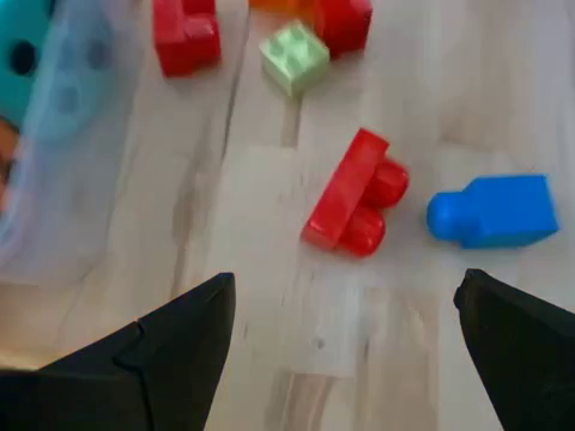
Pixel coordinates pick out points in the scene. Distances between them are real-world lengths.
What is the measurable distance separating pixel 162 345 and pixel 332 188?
0.464 ft

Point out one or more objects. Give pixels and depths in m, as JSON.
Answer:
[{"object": "blue block", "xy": [496, 213], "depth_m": 0.189}, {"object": "red block", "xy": [352, 196], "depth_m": 0.195}]

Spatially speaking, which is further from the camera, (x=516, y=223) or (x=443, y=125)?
(x=443, y=125)

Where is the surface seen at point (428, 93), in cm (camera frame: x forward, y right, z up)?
(24.9, 9.2, 7.9)

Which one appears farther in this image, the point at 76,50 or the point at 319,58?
the point at 319,58

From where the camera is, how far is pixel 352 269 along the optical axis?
215 millimetres

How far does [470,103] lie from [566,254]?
0.357 feet

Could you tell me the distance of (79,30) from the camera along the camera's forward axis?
0.209m

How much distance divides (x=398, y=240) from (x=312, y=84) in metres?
0.115

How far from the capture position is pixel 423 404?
0.192 meters

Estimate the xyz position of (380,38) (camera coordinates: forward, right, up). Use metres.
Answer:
(0.264, 0.064, 0.122)

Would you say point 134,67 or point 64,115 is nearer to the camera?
point 64,115

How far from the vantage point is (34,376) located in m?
0.041

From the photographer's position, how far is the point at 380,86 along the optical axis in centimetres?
25.2

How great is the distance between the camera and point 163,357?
0.221 feet

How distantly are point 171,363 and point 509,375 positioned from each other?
69mm

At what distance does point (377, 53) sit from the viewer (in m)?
0.260

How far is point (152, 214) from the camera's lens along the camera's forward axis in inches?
9.07
